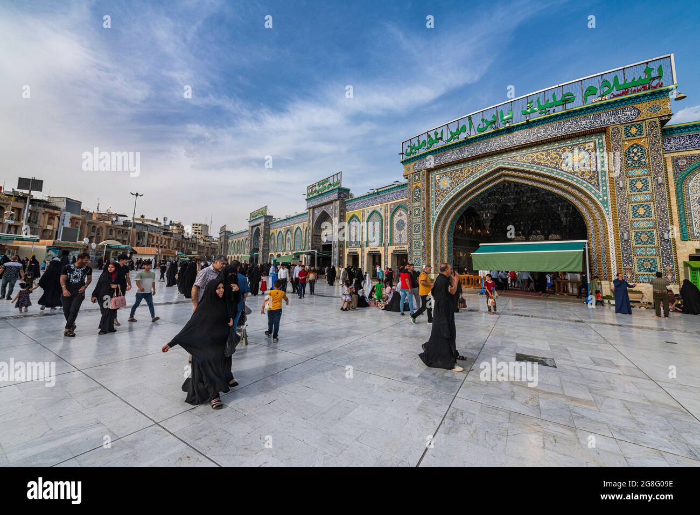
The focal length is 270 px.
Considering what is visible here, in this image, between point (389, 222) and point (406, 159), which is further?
point (389, 222)

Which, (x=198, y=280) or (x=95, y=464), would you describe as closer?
(x=95, y=464)

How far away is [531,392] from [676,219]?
1269cm

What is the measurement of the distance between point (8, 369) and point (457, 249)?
20.8m

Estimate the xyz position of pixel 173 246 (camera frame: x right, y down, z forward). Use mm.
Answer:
(-42386, -2653, 65438)

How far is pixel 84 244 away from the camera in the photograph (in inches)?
1385

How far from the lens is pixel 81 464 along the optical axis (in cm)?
178

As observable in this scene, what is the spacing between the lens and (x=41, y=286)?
21.6 ft

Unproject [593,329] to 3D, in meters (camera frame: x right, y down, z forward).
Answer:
(5.64, 1.67, 6.32)

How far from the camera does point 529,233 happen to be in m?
19.5

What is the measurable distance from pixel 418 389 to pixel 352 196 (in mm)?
22426

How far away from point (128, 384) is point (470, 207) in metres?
19.9

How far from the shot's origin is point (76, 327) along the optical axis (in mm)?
5508

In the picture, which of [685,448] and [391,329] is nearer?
[685,448]

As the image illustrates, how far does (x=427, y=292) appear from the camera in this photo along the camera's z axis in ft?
22.7

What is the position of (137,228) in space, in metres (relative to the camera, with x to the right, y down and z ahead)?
(-41.72, -5.76, 53.47)

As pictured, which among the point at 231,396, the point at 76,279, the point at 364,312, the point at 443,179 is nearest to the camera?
the point at 231,396

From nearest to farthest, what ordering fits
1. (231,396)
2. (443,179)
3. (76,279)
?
1. (231,396)
2. (76,279)
3. (443,179)

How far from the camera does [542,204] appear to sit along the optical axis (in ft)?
56.2

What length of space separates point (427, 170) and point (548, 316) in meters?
11.0

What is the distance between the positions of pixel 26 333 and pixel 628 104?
62.8 feet

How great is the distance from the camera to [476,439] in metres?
2.13

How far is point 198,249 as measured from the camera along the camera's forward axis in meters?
79.9
